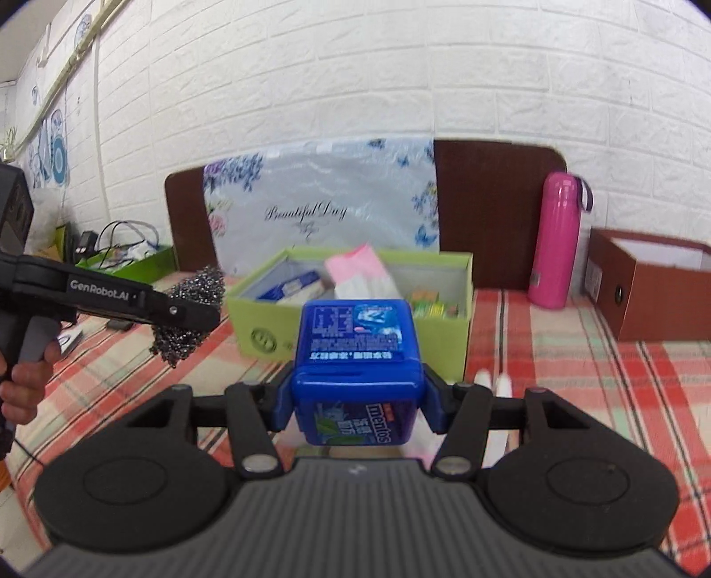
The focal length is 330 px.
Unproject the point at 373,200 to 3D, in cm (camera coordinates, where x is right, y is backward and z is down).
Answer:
(2.9, -54.1, -14.5)

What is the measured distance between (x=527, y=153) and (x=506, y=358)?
12.17 inches

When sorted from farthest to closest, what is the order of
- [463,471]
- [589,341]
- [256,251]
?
[256,251] > [589,341] > [463,471]

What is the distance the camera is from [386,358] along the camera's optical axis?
0.407ft

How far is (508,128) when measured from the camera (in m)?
0.439

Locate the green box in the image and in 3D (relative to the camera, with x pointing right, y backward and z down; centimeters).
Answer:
(437,343), at (7.7, -30.3, 5.3)

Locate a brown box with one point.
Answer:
(649,287)

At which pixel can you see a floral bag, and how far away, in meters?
(320, 209), 0.579 meters

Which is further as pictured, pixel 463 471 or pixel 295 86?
pixel 295 86

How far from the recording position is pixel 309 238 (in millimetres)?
610

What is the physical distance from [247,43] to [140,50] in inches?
16.43

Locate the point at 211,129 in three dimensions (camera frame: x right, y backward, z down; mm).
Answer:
(-316, -616, -345)

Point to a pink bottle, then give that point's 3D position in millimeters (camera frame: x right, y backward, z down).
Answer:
(558,242), at (284, -400, -62)

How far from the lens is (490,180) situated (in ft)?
1.519

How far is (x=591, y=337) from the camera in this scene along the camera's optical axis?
348 millimetres

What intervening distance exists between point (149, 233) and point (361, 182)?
2.159 feet

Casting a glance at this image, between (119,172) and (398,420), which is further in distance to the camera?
(119,172)

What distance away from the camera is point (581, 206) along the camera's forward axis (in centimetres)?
37.6

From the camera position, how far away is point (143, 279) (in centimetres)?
69.4

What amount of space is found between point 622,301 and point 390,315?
14.39 inches

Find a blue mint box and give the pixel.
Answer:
(358,369)

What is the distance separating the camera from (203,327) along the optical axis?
0.618 feet
